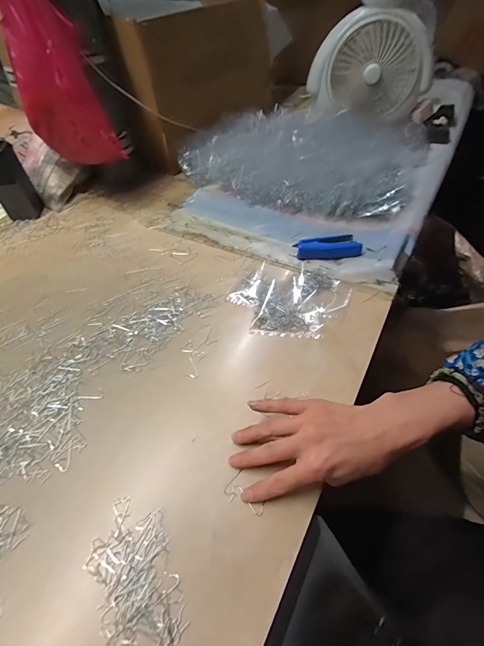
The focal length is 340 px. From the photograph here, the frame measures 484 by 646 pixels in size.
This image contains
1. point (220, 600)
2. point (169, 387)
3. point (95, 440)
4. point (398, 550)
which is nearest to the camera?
point (220, 600)

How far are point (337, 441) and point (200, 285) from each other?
31.3 centimetres

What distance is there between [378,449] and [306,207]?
45.3 cm

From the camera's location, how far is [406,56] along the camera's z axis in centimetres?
73.9

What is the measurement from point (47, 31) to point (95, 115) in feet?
0.36

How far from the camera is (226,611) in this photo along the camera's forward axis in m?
0.28

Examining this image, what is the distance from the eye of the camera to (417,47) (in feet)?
2.29

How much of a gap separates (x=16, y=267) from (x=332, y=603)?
0.63 m

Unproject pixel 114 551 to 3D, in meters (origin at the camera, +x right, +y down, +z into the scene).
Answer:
(-0.115, 0.206, 0.310)

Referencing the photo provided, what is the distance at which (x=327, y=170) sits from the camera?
2.070 feet

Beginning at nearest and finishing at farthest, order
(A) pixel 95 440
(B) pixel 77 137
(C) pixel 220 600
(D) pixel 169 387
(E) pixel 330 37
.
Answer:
(C) pixel 220 600, (A) pixel 95 440, (D) pixel 169 387, (B) pixel 77 137, (E) pixel 330 37

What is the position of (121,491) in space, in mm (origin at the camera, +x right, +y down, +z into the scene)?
(-121, 167, 342)

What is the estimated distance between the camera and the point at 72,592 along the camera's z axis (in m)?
0.29

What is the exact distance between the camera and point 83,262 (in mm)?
572

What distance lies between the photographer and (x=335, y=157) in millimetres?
635

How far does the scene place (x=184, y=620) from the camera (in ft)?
0.91

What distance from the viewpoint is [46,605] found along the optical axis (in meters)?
0.29

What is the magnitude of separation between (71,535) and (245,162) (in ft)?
2.06

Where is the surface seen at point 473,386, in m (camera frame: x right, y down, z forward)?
(0.211, 0.058, 0.312)

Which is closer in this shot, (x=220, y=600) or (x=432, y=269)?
(x=220, y=600)

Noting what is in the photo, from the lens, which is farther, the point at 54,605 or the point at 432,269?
the point at 432,269

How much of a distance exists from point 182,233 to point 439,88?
0.90 m

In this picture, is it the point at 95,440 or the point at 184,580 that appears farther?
the point at 95,440
